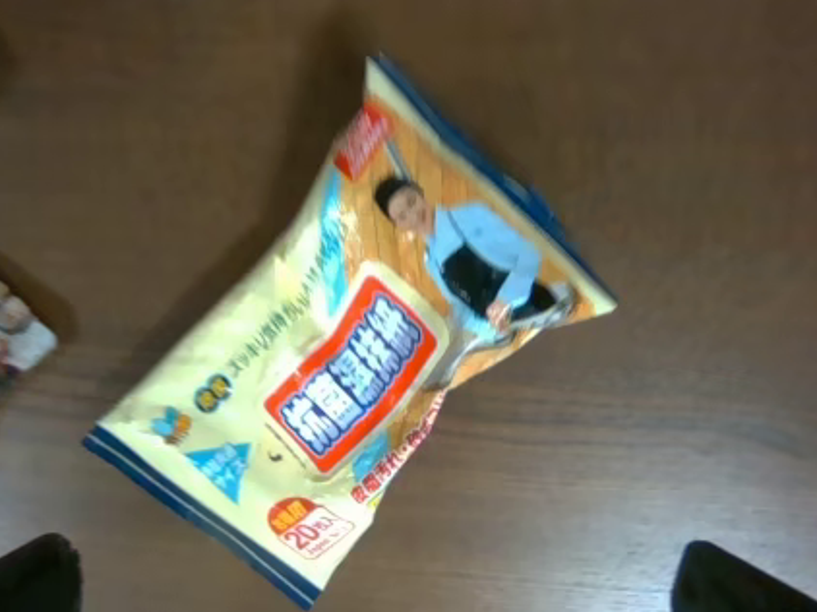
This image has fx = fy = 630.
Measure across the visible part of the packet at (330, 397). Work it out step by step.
Actual size ≈ 20.6 cm
Endpoints: (224, 540), (499, 173)
Size in the image = sqrt((499 - 224)^2 + (540 - 173)^2) = 459 px
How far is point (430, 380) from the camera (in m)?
0.250
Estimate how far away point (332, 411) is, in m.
0.273
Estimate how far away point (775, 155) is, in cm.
28.1
